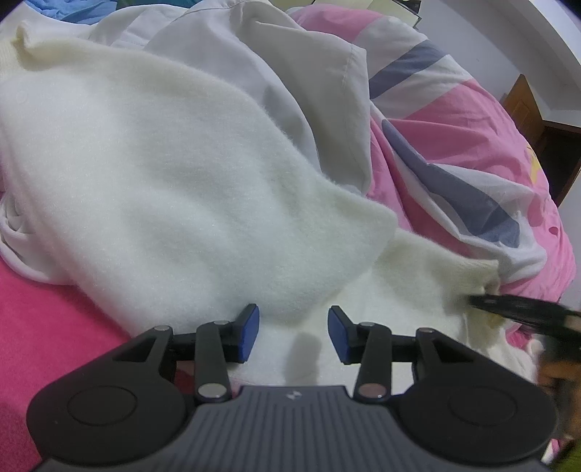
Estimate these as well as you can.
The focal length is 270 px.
distance from camera to point 305,63: 17.9 centimeters
point 517,273 depth value: 28.6 centimeters
closest to lens, point 292,342 or point 411,62: point 292,342
3D distance between point 305,63 and point 411,62: 18.8 centimeters
point 215,230 camera range: 14.1 centimeters
camera range to point 320,393: 6.1 centimeters
point 292,342 / point 517,273 distance: 34.4 centimeters
measured depth of point 417,310: 27.6 centimeters
